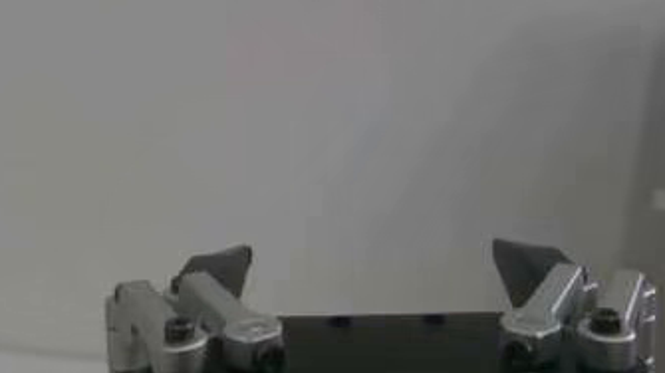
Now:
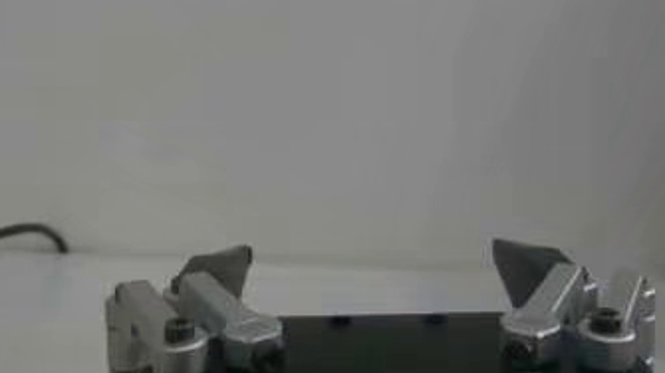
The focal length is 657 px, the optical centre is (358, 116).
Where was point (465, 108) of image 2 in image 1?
[326, 226]
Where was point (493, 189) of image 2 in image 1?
[346, 306]
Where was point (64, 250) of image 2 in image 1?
out of view
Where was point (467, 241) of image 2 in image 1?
hidden
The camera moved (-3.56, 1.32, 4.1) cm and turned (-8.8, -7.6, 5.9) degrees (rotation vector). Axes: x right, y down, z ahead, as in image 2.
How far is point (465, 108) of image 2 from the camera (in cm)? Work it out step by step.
In image 1: (326, 226)
Lens distortion: small
Without the rotation = (326, 226) rotated by (8.8, 7.6, -5.9) degrees = (419, 122)
Disparity in x = 419 - 465 = -46 px
Pixels from centre = 419 - 358 = 61 px
Depth = (focal length · move right - pixels from centre · move ahead) / disparity = (657 · (-3.56) - 61 · 4.1) / (-46) = (-2338.92 - 250.1) / (-46) = -2589.02 / (-46) = 56.3 cm
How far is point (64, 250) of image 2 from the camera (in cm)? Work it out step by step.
In image 1: out of view, so can't triangulate
Depth by eye ≈ 52.1 cm
